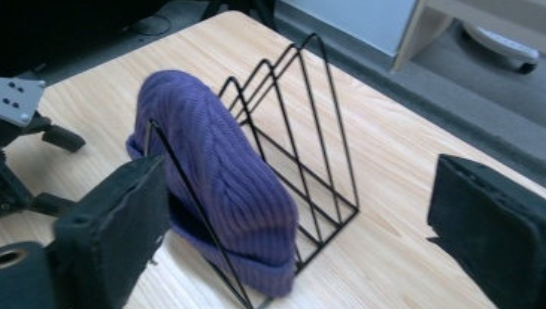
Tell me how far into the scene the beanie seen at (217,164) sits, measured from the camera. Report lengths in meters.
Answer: It's roughly 0.197 meters from the lens.
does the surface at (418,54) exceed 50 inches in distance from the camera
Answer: Yes.
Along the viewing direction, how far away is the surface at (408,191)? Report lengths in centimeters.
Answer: Close to 38.2 centimeters.
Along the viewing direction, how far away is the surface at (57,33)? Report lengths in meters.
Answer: Somewhere near 1.261 meters.
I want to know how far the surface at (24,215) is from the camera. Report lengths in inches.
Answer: 13.3 inches.
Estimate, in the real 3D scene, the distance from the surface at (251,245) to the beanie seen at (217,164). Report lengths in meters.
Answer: About 0.087 meters, straight-line.
